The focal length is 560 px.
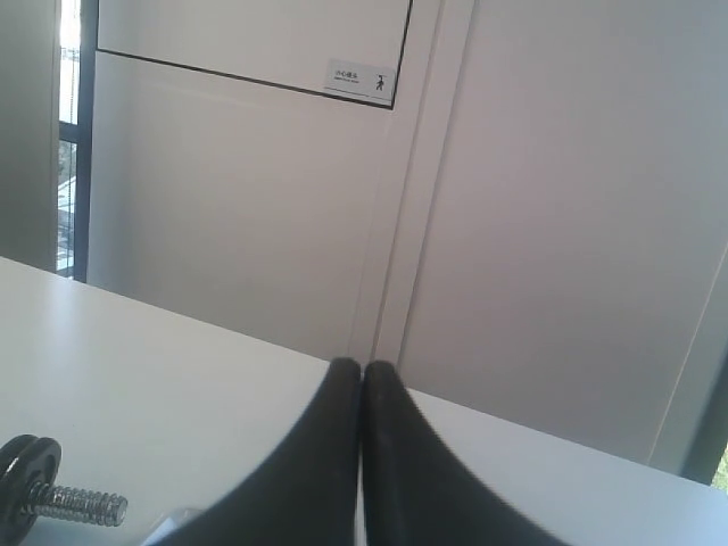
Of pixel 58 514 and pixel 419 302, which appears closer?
pixel 58 514

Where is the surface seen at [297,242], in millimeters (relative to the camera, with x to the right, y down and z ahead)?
(-146, -16, 1250)

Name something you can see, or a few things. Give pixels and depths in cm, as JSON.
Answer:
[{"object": "paired discs", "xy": [25, 466], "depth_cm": 44.8}]

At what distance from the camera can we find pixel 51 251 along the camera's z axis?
144.9cm

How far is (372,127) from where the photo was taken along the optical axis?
1.121 metres

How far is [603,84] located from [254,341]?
729 millimetres

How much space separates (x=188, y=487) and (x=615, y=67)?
2.955ft

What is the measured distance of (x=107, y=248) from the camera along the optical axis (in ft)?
4.745

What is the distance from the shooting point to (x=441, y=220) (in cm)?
112.5

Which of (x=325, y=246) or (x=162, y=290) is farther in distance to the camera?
(x=162, y=290)

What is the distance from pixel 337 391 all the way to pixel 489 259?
1.046m

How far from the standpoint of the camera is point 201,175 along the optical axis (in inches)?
50.90

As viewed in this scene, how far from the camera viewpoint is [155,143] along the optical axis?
1.316 meters

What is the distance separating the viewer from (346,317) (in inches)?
49.56

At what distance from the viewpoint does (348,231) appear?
1.200 meters

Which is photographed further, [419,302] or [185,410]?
[419,302]

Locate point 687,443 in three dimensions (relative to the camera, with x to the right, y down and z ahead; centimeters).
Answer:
(61.8, 36.8, 107.7)

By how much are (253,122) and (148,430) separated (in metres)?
0.742
